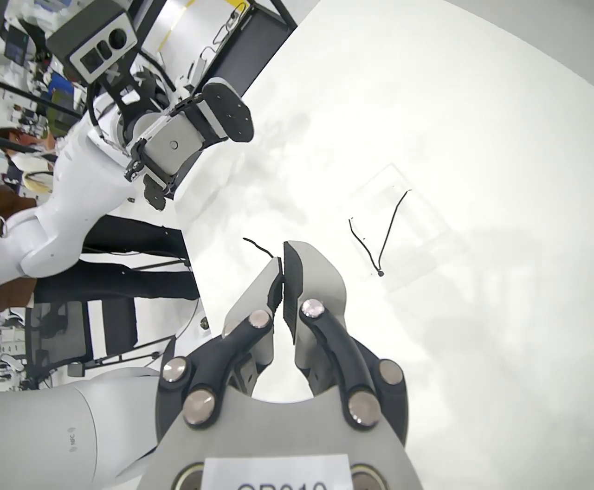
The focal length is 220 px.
**What's the camera's distance to the spot at pixel <431, 270>?**
Around 23.4 cm.

**How much farther from the camera is the spot at pixel <254, 205> than the spot at pixel <227, 109>?**
Just about 19.2 cm.

**Is the spot at pixel <368, 180> less than 10 cm out from the lens? Yes or no?**
no

**How far is the spot at pixel <368, 180> to the spot at pixel <480, 92>?**
Roughly 14.9 cm in a straight line.

**i need the depth for the spot at pixel <96, 391>**
Looks like 40.6 cm.

